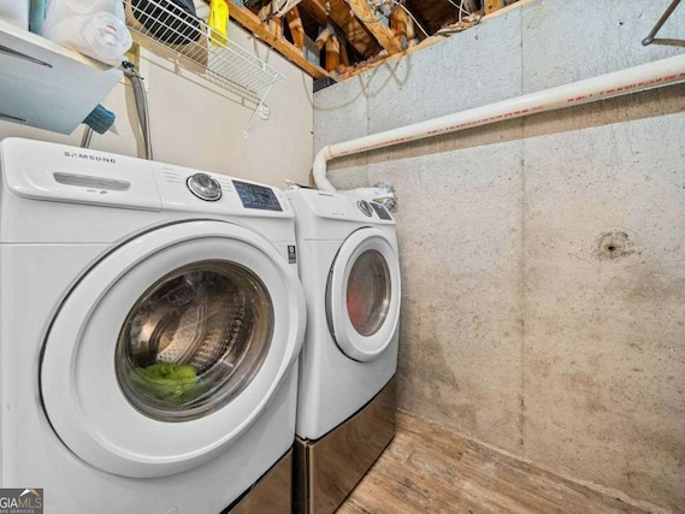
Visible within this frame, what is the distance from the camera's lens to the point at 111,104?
107cm

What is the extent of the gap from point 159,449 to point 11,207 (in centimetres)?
46

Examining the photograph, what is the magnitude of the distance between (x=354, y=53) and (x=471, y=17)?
890 millimetres

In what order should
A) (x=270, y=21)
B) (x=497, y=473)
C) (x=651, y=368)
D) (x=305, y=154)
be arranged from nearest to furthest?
(x=651, y=368), (x=497, y=473), (x=270, y=21), (x=305, y=154)

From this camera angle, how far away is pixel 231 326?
77 cm

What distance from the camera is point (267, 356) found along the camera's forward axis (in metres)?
0.71

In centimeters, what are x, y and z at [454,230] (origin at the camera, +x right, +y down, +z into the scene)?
(52, -12, 128)

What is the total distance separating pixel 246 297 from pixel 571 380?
1216mm

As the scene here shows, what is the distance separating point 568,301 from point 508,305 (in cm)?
20

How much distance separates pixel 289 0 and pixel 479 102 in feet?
3.07

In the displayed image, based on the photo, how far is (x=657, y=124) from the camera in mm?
889

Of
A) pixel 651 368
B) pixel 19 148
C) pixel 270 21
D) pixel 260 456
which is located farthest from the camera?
pixel 270 21

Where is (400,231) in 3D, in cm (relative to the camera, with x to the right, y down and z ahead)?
(30, -13, 145)

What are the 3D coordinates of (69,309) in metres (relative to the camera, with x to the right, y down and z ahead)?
(-0.42, 0.08, 0.45)

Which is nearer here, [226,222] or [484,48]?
[226,222]

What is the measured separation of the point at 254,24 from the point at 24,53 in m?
1.09

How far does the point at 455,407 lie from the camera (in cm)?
129

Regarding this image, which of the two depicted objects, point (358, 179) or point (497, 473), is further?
point (358, 179)

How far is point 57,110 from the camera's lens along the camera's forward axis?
80 centimetres

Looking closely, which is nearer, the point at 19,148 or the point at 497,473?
the point at 19,148

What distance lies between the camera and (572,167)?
103cm

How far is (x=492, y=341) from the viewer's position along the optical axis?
119 centimetres

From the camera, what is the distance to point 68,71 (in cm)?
63
